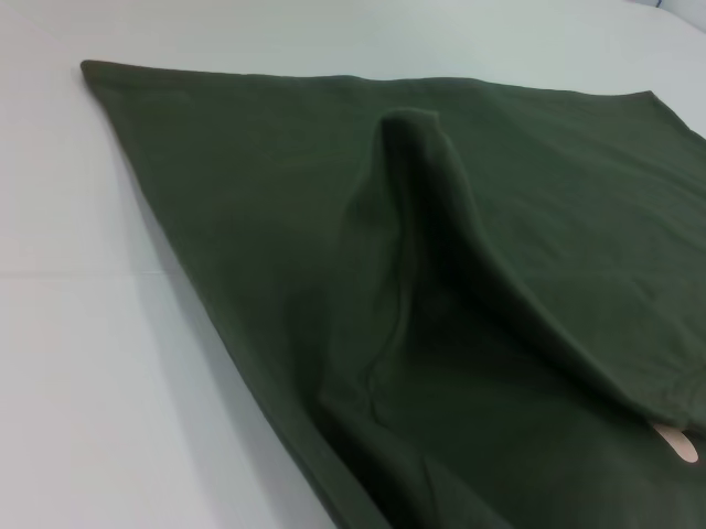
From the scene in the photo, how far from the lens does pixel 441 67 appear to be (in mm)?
571

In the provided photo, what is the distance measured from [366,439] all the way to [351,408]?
1.5 centimetres

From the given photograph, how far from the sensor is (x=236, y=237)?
0.321 meters

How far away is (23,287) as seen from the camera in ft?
0.869

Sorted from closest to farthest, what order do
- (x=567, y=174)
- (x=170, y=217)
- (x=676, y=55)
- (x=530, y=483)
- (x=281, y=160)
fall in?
(x=530, y=483) → (x=170, y=217) → (x=281, y=160) → (x=567, y=174) → (x=676, y=55)

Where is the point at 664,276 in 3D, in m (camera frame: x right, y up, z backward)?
(0.186, -0.005, -0.396)

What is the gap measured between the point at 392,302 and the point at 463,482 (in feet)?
0.288

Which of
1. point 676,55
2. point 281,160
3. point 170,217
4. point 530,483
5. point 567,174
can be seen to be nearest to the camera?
point 530,483

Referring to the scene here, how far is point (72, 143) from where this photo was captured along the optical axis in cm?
34.6

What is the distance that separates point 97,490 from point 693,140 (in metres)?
0.558

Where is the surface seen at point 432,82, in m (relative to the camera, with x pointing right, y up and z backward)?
(0.069, 0.148, -0.534)

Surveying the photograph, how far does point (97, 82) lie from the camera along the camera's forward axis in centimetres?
39.8

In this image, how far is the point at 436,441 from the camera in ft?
0.839

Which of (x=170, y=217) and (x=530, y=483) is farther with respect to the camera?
(x=170, y=217)

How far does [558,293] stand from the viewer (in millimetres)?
354

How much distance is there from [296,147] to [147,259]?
139 mm

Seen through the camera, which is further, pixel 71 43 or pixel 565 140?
pixel 565 140

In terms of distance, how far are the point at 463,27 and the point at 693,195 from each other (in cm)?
29.1

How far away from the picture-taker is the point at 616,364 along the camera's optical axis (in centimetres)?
32.0

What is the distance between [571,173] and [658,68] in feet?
1.152

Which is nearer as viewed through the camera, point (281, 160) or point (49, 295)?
point (49, 295)

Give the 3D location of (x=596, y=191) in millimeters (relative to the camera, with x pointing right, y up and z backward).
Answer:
(170, 52, -460)

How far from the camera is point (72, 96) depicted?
0.381 m
